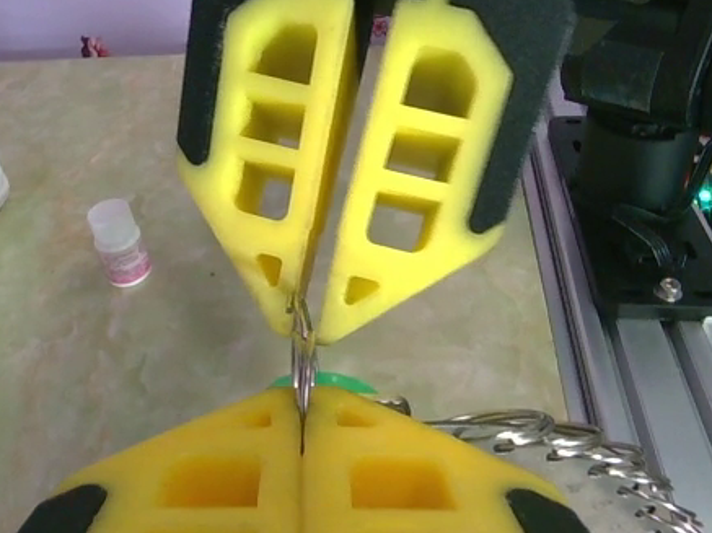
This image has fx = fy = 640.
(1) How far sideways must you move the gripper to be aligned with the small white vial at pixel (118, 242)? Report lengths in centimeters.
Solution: left by 11.2
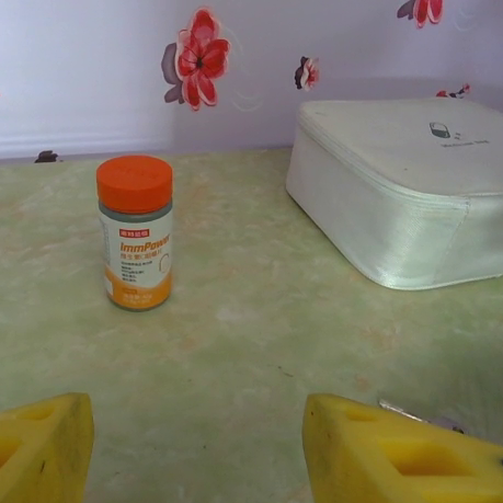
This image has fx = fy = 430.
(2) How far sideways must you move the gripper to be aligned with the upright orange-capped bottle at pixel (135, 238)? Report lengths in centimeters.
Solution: left by 4.4
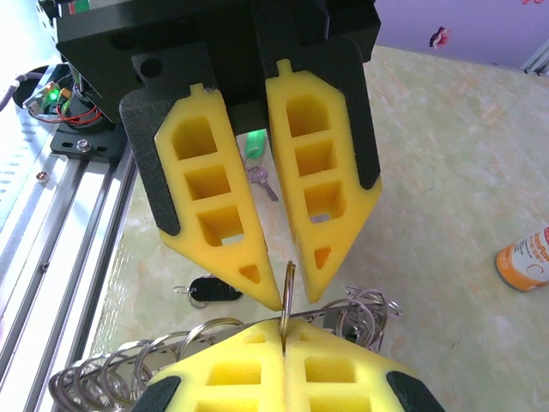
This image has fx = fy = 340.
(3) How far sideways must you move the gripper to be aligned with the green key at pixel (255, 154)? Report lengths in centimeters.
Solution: left by 2.8
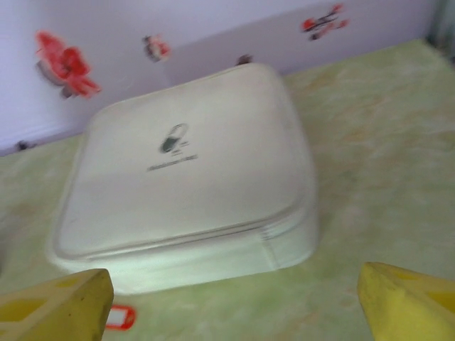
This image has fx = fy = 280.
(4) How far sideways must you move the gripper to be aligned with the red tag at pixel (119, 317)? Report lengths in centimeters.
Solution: left by 11.9
